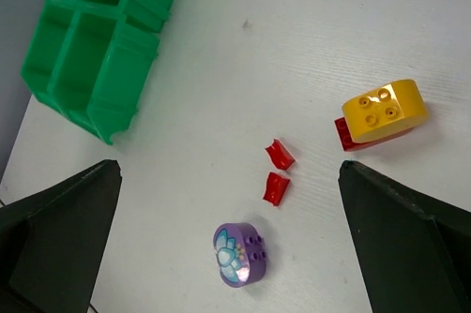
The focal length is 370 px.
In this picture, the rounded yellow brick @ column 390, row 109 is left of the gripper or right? Right.
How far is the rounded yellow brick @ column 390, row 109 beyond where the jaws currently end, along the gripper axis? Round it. 0.11 metres.
